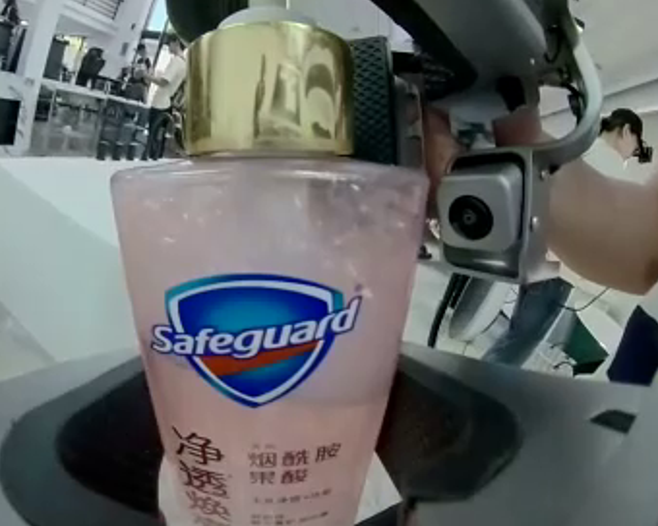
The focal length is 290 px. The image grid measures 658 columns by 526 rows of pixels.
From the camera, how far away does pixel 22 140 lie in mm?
1505

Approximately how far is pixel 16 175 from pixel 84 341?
1.790ft

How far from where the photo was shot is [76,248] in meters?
0.557

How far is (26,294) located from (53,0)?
2.968m

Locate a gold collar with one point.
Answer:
(266, 91)

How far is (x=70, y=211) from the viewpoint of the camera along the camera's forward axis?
547mm

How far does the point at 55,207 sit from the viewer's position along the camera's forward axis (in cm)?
52.9

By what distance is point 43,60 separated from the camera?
4.932 ft

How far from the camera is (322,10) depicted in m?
3.113

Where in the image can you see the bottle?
(258, 345)

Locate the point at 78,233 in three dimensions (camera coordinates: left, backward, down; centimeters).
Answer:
(59.2, -54.0, -4.7)

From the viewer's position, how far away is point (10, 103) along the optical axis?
4.031 feet

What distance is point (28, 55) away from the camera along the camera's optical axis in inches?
52.39

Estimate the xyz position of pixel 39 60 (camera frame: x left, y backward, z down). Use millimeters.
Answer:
(2678, -1463, -1807)

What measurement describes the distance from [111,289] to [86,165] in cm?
66.1
